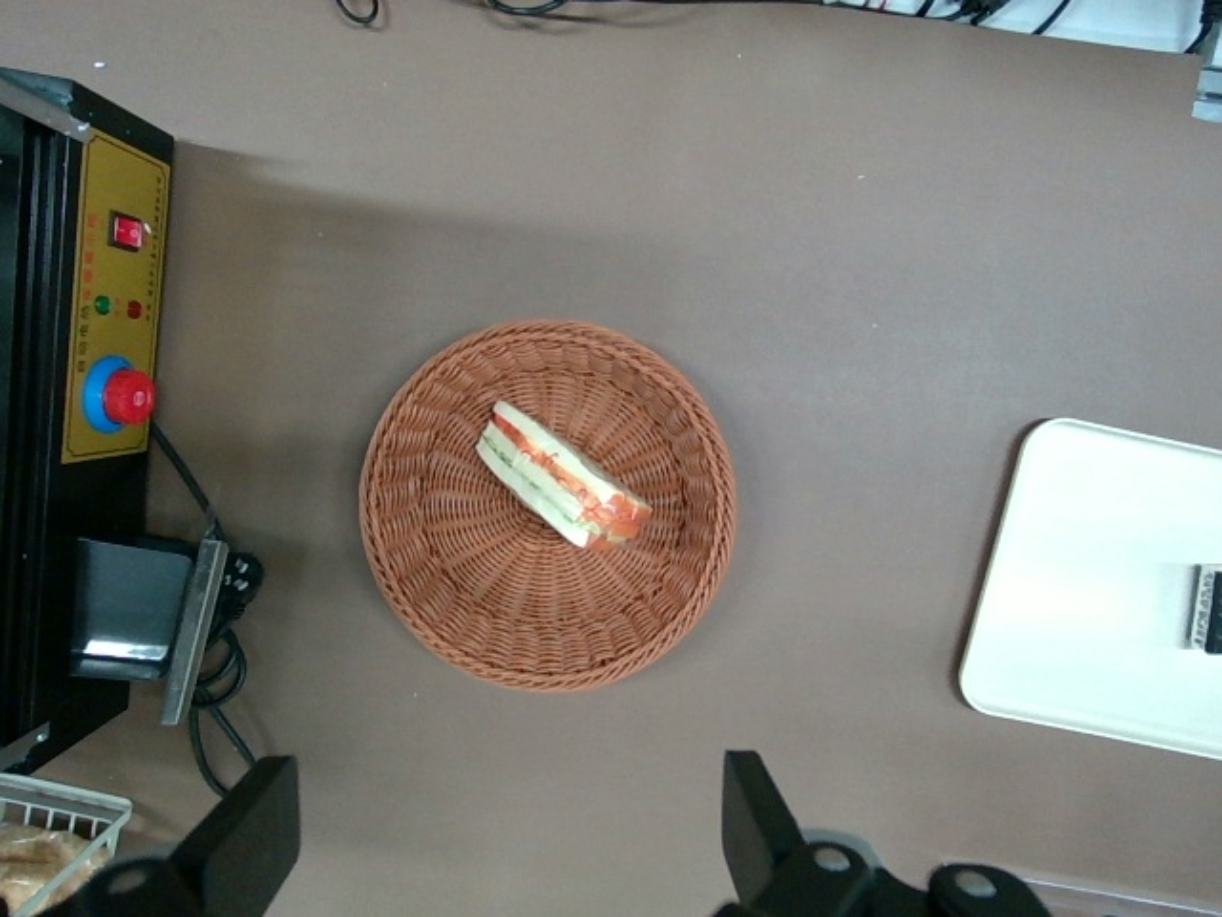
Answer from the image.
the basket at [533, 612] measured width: 29.2 centimeters
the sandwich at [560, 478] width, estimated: 5.1 centimeters
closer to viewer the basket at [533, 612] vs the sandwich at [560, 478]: the sandwich
